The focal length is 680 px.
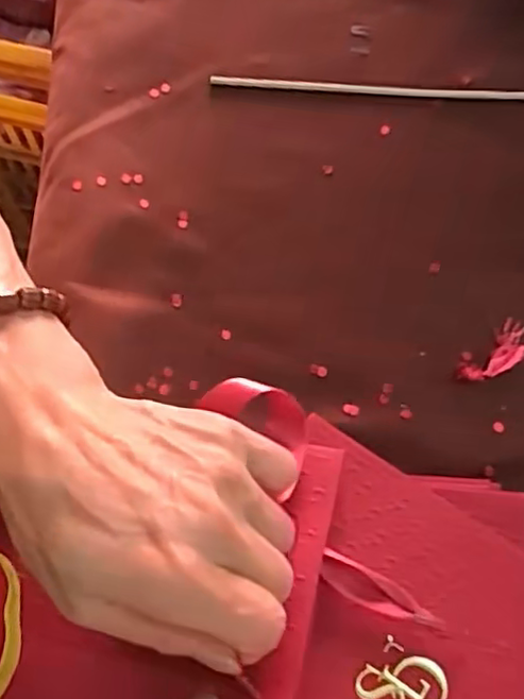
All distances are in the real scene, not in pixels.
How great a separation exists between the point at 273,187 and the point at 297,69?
0.075m

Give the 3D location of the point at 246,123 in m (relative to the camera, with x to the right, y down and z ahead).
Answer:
(-0.011, -0.130, 0.410)

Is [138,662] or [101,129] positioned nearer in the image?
[138,662]

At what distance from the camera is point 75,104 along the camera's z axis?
394 millimetres

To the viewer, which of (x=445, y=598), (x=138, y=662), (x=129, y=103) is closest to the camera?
(x=138, y=662)

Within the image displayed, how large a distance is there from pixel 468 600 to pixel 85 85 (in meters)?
0.338

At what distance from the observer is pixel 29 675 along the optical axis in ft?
0.764

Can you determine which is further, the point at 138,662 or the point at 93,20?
the point at 93,20

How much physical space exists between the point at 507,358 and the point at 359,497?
14.1 centimetres

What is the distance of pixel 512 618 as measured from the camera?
26.5cm

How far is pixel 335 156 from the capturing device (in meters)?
0.410

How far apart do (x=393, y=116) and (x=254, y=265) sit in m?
0.121

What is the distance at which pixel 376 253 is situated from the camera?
39.5 centimetres

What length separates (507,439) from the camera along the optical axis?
14.41 inches

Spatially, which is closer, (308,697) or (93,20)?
(308,697)

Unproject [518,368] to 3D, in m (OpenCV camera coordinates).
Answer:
(0.133, 0.011, 0.378)

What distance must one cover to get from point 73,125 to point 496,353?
265mm

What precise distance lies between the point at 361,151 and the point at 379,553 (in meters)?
0.238

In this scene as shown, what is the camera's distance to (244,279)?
1.262ft

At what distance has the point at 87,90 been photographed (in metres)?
0.398

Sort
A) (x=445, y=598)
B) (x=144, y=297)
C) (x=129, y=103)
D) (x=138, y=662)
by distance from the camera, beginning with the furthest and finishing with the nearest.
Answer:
(x=129, y=103), (x=144, y=297), (x=445, y=598), (x=138, y=662)

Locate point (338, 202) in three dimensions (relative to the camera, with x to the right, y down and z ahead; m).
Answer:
(0.042, -0.082, 0.403)

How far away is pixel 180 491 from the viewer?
0.204 m
